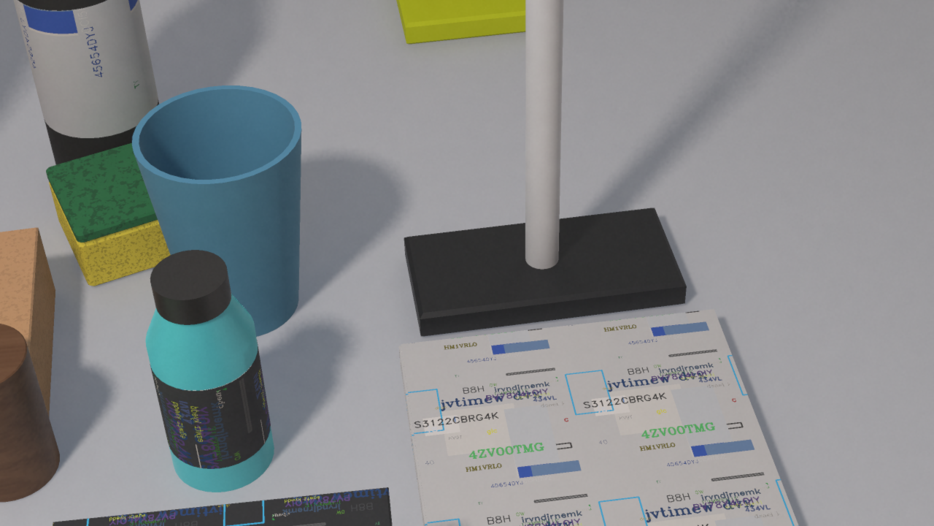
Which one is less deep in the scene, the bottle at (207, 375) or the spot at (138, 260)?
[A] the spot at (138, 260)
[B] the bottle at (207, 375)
B
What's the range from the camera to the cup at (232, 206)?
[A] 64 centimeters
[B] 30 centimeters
A
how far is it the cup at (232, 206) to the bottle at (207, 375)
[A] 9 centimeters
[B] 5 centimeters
A
